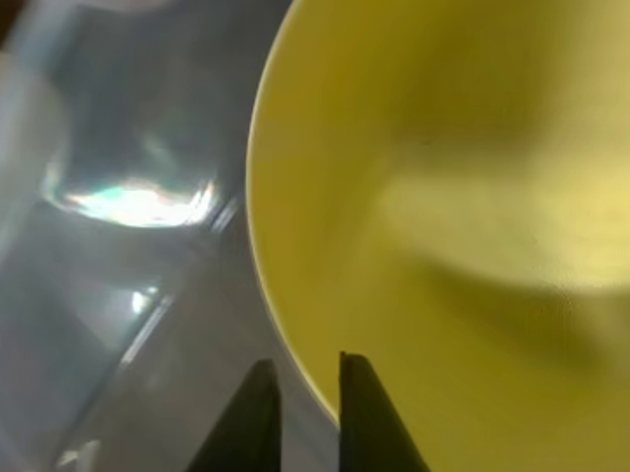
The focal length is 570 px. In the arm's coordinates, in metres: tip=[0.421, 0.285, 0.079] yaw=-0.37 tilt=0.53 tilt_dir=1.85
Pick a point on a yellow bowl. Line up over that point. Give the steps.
Yellow bowl: pixel (538, 422)
Where the gripper would land: (339, 341)
Gap right in the image ≈ 0.042 m
Gap up in the image ≈ -0.016 m
Image right, in the arm's axes = (cos(yaw), sin(yaw)) = (cos(-0.37), sin(-0.37)) = (0.932, -0.362)
Image up, in the arm's axes = (-sin(yaw), cos(yaw)) = (0.362, 0.932)
Move = gap right · image right + gap up · image up = 0.042 · (0.932, -0.362) + (-0.016) · (0.362, 0.932) = (0.033, -0.030) m
New position = tip + move = (0.421, 0.285) + (0.033, -0.030) = (0.454, 0.255) m
Distance to move = √(0.033² + (-0.030)²) = 0.045 m
Already lined up (within 0.02 m)? 0.045 ≥ 0.02, so no
